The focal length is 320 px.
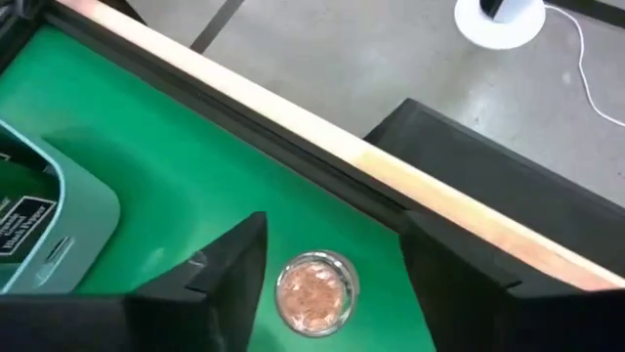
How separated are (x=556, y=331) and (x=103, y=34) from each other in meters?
0.34

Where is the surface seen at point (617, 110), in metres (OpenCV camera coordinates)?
(0.970, -0.200, 0.994)

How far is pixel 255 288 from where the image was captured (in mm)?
86

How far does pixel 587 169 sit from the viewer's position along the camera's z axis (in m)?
0.96

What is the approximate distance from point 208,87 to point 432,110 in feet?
1.51

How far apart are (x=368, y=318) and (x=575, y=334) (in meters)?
0.15

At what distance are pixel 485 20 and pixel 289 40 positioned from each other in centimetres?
72.2

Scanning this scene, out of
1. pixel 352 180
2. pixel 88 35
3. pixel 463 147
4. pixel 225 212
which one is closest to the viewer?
pixel 352 180

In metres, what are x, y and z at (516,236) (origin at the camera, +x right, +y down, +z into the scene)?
(0.116, 0.035, 0.177)

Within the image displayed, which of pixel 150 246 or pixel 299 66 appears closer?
pixel 150 246

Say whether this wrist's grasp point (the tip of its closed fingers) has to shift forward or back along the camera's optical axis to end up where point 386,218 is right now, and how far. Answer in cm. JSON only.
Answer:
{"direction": "forward", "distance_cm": 8.2}

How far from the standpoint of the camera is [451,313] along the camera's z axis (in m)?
0.08

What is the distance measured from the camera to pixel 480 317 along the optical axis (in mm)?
69

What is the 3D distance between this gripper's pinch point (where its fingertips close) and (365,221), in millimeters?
96

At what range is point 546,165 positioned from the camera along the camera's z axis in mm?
985

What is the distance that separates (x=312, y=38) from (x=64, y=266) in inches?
47.69

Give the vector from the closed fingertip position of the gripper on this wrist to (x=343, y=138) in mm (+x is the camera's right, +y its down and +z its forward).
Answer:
(11, -42, 102)

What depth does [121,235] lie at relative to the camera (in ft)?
0.75

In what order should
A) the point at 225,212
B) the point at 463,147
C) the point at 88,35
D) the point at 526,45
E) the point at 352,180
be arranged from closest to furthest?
the point at 352,180, the point at 225,212, the point at 88,35, the point at 463,147, the point at 526,45

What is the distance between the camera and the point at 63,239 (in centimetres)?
18.5

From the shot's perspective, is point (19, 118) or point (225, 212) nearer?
point (225, 212)

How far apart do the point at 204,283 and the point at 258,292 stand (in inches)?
1.28

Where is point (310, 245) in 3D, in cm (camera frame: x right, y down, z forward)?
(0.0, 4.6, 20.4)

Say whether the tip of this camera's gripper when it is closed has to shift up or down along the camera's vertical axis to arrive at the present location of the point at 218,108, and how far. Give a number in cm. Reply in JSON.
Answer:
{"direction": "up", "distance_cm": 6.6}

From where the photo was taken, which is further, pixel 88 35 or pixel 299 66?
pixel 299 66

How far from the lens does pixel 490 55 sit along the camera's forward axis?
111.1 cm

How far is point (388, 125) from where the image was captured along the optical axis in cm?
58.2
